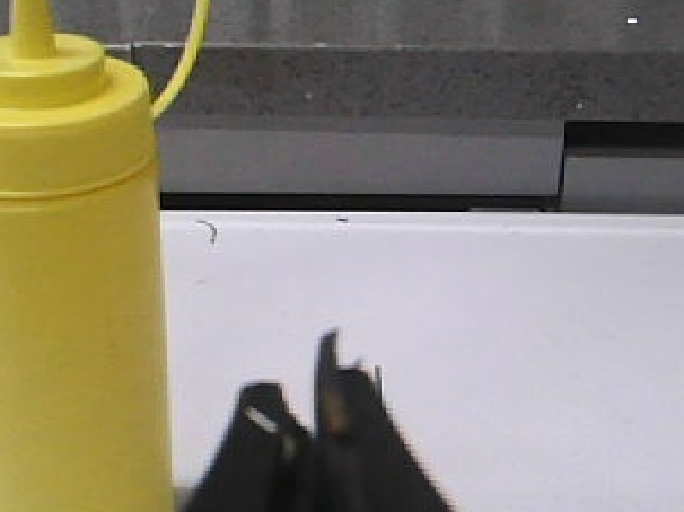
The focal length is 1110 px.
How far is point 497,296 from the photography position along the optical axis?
52.3 centimetres

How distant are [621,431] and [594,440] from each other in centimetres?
1.3

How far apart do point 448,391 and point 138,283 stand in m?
0.184

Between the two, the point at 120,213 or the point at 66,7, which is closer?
the point at 120,213

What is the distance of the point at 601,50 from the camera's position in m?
0.552

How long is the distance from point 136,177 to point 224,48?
270 mm

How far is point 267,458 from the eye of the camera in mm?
95

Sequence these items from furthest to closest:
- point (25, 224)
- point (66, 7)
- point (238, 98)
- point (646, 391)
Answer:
point (66, 7) → point (238, 98) → point (646, 391) → point (25, 224)

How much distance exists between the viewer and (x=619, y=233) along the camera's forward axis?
0.582 m

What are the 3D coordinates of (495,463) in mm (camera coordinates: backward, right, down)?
(-417, 55, 75)

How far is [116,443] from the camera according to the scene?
322mm

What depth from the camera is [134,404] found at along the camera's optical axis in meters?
0.323

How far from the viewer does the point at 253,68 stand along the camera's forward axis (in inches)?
21.87

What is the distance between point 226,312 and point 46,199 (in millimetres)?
232

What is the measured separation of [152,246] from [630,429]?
215 mm

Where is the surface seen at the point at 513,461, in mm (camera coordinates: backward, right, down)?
(-416, 62, 74)

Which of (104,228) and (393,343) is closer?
(104,228)

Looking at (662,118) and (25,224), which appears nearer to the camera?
(25,224)

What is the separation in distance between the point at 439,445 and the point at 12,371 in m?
0.180

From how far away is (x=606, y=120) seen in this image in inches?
22.59

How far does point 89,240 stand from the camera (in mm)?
289

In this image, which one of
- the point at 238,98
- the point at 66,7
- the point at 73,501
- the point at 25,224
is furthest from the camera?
the point at 66,7

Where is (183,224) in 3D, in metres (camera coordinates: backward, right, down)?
(-0.583, -0.083, -0.017)
